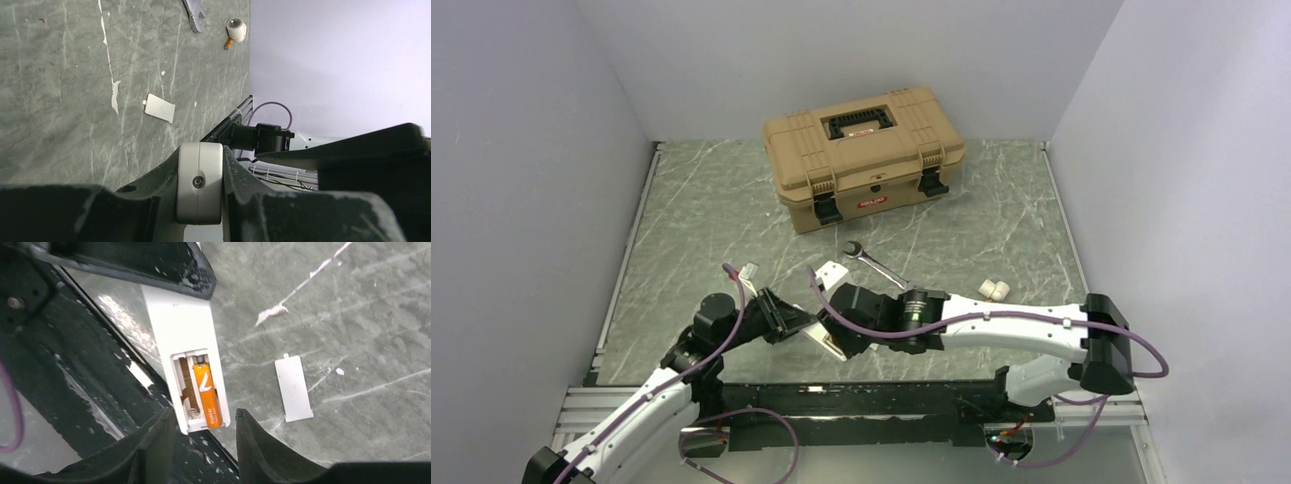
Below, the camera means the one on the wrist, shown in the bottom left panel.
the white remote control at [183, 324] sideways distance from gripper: Left 12 mm.
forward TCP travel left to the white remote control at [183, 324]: 46 mm.
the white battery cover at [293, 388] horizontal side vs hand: Right.
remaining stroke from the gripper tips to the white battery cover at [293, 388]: 87 mm.
